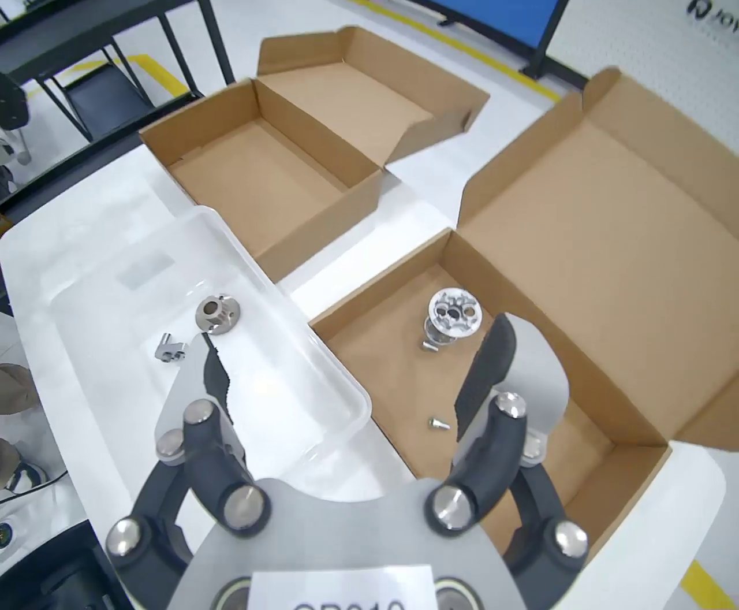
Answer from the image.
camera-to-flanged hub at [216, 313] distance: 33.4 cm
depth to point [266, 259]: 32.8 cm
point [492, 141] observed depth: 124.7 cm
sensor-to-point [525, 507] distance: 7.2 cm
